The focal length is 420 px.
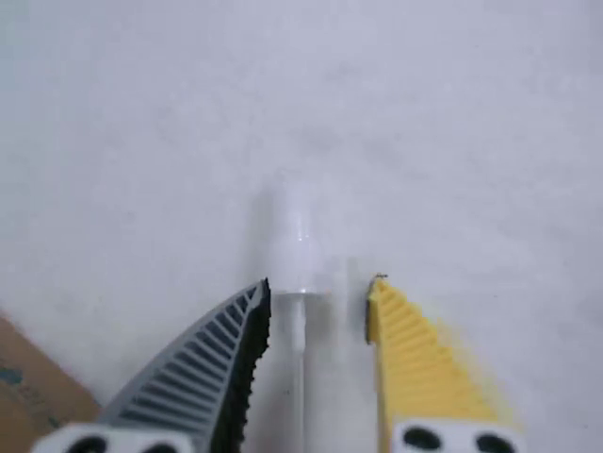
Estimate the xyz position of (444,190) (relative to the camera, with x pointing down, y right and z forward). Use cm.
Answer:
(-1.4, 5.4, 16.2)

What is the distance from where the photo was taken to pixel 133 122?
188 mm

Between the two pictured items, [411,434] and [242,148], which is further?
[242,148]

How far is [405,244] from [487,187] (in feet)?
0.123

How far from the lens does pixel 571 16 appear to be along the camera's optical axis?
17.1 centimetres

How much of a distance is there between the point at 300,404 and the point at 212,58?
14.8cm

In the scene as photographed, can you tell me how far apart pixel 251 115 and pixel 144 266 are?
0.250 ft

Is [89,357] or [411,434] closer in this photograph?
[411,434]

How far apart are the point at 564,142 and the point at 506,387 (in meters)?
0.092

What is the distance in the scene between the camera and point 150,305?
0.551 feet

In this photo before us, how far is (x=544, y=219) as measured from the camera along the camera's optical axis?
15.5 cm

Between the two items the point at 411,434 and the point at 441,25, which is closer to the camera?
the point at 411,434

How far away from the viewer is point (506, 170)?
0.526 ft

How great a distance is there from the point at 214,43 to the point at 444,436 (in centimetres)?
17.9

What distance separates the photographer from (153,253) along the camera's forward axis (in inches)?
6.80

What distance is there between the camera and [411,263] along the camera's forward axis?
15.8 cm

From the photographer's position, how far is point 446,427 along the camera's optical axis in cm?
7.4

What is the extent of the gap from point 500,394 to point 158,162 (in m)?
0.157

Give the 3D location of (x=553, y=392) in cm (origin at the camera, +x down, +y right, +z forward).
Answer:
(5.5, 8.4, 14.3)

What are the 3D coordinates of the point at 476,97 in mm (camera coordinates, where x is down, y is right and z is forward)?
(-51, 69, 169)

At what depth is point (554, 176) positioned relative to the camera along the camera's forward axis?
0.158 metres
